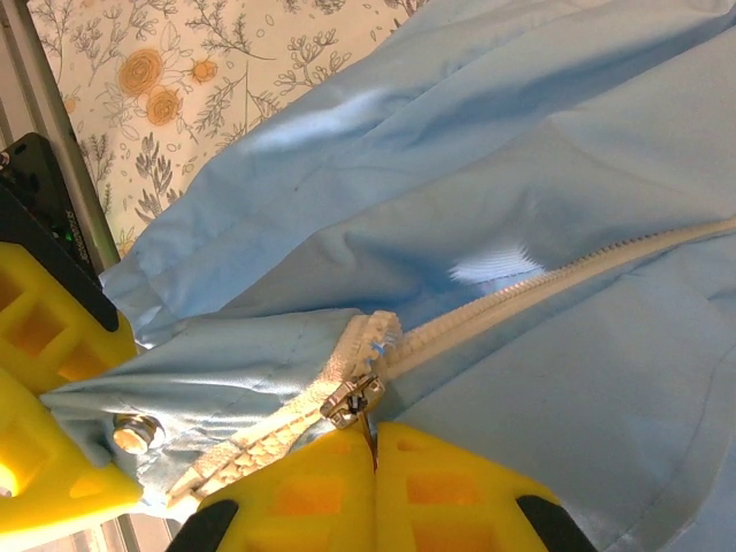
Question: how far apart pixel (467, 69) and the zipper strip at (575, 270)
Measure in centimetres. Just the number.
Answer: 12.6

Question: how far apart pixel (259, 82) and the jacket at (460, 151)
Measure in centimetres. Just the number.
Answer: 15.5

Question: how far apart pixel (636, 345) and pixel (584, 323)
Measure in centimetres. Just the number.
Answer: 2.2

